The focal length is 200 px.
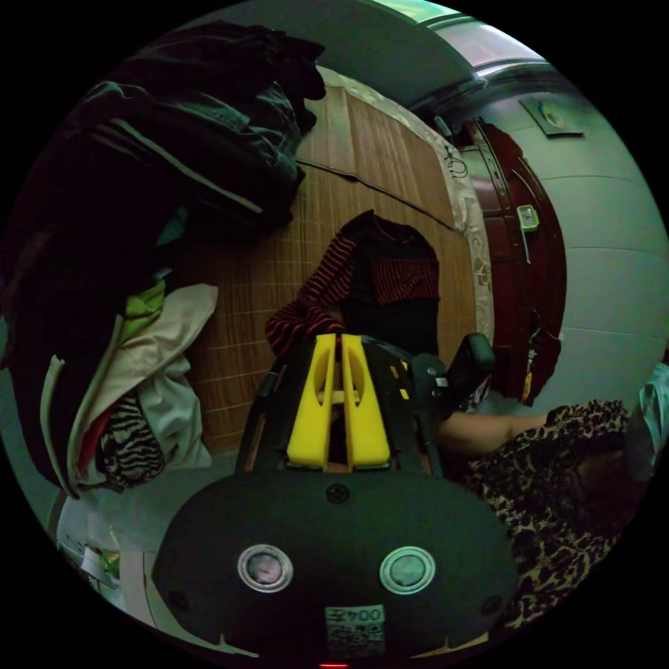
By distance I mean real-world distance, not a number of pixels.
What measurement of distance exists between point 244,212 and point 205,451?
596mm

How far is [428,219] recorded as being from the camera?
2.849 ft

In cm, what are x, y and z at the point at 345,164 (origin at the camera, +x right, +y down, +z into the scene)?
(3.3, -67.0, 56.4)

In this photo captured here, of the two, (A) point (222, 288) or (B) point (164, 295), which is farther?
(A) point (222, 288)

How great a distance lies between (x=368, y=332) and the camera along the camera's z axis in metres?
0.66

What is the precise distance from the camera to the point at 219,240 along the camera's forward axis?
40.9cm

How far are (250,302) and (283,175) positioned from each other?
1.037 ft

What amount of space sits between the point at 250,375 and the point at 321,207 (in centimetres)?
55.6

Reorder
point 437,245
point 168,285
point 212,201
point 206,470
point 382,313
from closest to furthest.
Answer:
point 212,201, point 168,285, point 206,470, point 382,313, point 437,245

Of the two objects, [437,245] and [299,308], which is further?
[437,245]

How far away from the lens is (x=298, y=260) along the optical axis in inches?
20.95

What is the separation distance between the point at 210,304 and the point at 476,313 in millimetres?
1575

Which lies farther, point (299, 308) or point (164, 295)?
point (299, 308)

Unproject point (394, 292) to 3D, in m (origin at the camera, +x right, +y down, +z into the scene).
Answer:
(0.228, -0.189, 0.735)

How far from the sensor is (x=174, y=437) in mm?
325

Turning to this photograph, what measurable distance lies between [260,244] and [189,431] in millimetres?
498

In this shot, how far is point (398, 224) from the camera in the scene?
0.73 m

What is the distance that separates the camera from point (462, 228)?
1.08 metres

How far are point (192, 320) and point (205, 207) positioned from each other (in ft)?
0.78

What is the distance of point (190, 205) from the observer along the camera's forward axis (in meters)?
0.26

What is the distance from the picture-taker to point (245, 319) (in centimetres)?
47.0

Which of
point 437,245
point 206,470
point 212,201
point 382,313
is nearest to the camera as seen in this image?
point 212,201

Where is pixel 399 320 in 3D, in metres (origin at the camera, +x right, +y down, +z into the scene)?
(0.256, -0.081, 0.768)
